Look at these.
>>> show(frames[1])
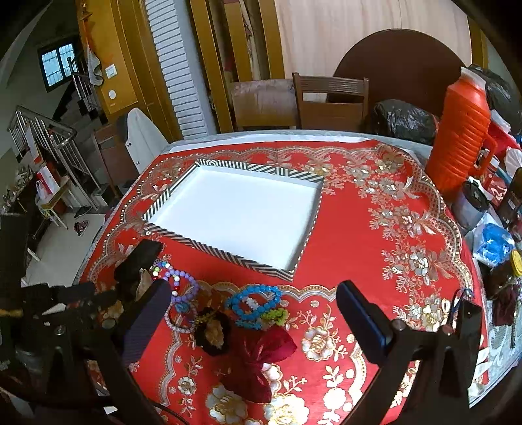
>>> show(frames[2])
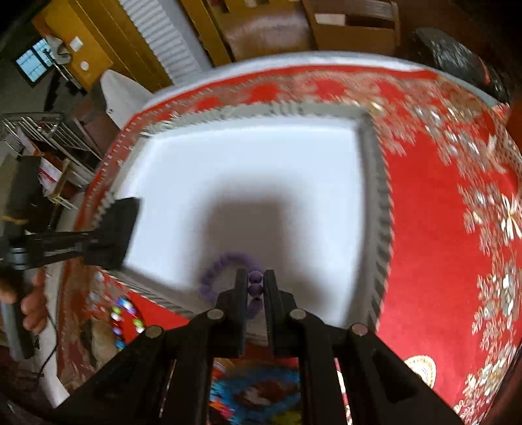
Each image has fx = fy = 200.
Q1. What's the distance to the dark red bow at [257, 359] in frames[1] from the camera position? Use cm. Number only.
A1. 20.7

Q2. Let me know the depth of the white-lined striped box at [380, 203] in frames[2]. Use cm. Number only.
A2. 13.9

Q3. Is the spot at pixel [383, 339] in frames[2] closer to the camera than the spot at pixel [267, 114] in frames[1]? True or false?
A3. True.

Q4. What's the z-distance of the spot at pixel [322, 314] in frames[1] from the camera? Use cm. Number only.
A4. 24.9

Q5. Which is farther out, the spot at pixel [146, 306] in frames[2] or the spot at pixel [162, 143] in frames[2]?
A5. spot at pixel [162, 143] in frames[2]

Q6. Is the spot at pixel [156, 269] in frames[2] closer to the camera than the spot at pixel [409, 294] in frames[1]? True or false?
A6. True.

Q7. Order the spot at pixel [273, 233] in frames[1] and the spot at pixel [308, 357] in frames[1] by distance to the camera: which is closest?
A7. spot at pixel [308, 357] in frames[1]

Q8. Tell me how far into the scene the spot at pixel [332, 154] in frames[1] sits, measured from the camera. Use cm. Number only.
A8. 50.5

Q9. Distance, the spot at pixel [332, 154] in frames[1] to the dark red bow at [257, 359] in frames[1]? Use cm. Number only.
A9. 51.8

